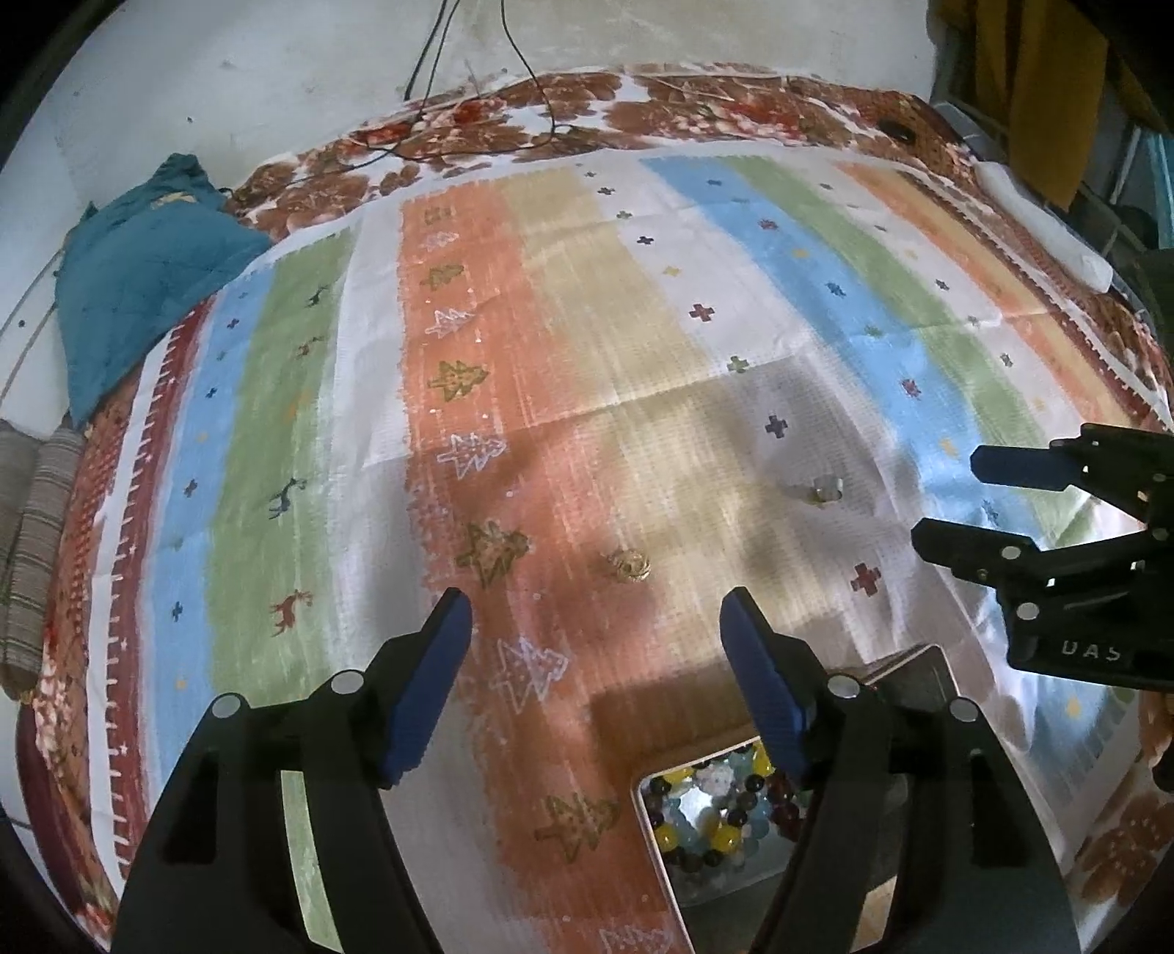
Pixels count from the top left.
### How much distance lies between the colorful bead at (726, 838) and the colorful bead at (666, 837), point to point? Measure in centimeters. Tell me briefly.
About 2.9 centimeters.

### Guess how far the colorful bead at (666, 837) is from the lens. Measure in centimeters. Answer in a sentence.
It's roughly 15.6 centimeters from the lens.

